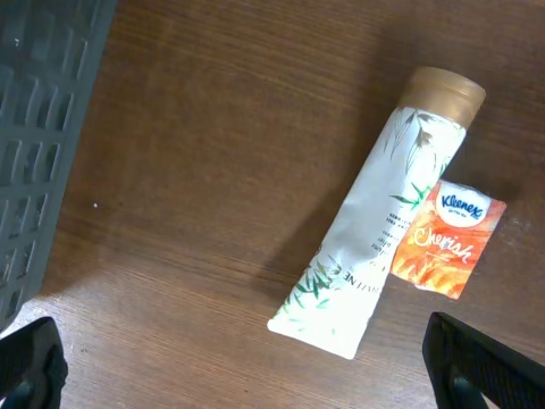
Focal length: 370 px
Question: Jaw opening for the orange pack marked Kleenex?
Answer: 51 millimeters.

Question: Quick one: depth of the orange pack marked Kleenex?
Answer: 256 millimeters.

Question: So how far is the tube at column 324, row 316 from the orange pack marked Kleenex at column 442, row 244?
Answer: 97 millimeters.

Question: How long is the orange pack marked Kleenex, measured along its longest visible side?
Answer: 78 millimeters.

